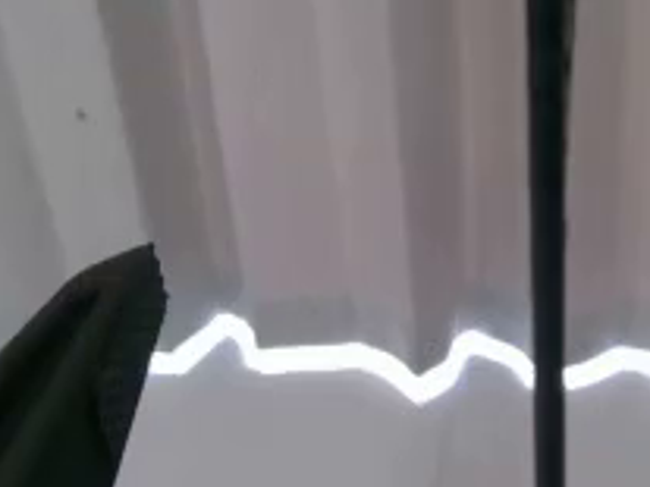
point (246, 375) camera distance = 5 feet
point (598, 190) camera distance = 4 feet
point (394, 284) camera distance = 4 feet
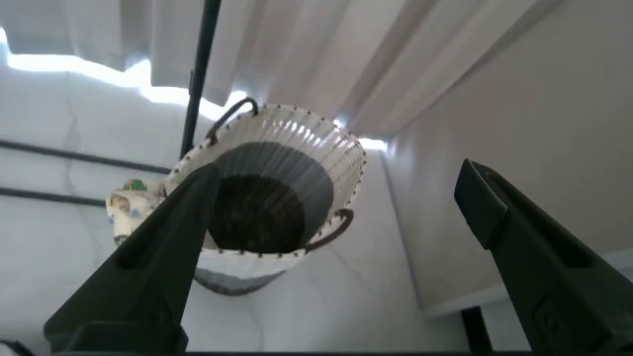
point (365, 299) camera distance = 4 feet
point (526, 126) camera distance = 3 feet
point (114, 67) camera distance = 4 feet
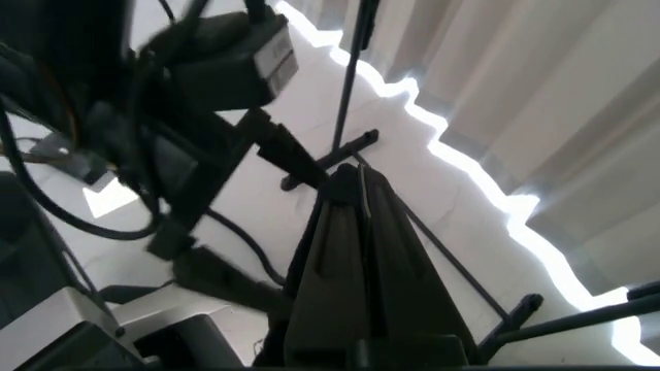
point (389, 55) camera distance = 4 feet
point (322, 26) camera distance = 5 feet
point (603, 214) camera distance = 3 feet
